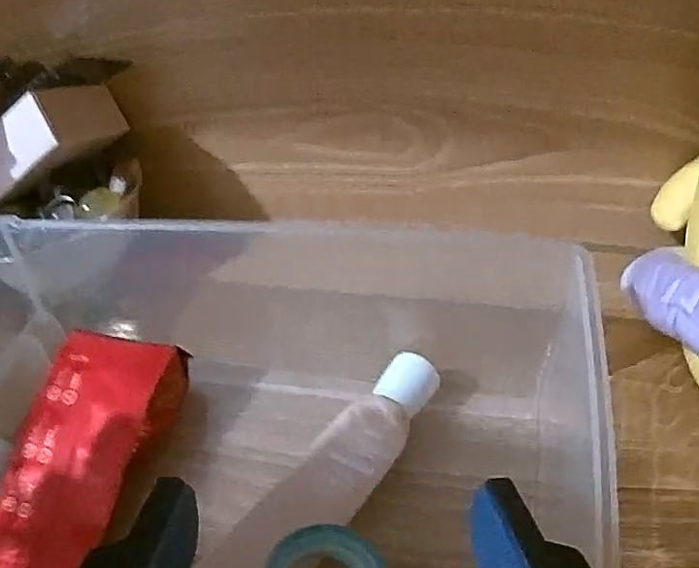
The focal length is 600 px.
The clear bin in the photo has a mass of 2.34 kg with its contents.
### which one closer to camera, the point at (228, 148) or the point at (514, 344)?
The point at (514, 344).

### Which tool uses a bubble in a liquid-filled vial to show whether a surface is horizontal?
A spirit level

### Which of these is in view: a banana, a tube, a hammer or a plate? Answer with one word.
Tube

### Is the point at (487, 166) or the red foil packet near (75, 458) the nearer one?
The red foil packet near (75, 458).

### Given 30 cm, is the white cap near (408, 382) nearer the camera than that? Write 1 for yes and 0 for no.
1

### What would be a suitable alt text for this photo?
A robot gripper reaches into a clear bin holding a red packet and a pale tube on a wooden surface.

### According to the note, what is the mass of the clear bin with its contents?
2.34 kg

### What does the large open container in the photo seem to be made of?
It seems to be made of clear plastic.

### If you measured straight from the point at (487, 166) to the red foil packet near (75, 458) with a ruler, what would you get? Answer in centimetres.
24.3 cm.

